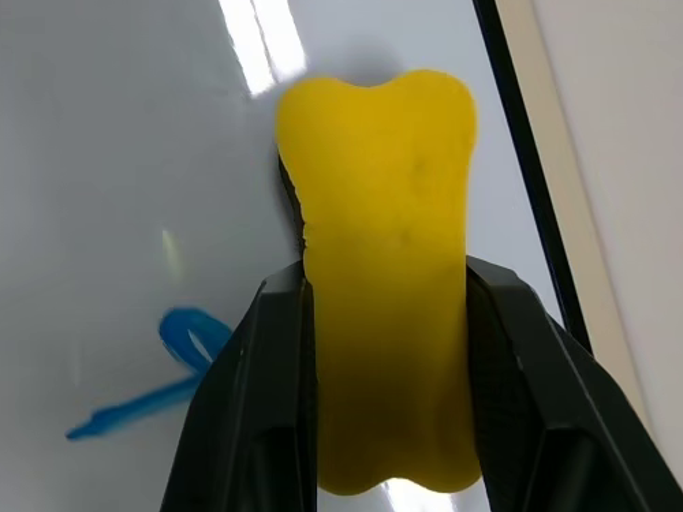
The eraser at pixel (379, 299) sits 8.6 cm from the camera.
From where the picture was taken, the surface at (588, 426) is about 6.3 cm away.
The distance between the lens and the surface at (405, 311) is 8.6 cm.
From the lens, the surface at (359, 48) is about 10.5 cm away.
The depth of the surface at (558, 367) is 6.9 cm.
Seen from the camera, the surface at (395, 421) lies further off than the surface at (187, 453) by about 2.4 cm.
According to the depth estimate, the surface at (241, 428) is 6.2 cm from the camera.
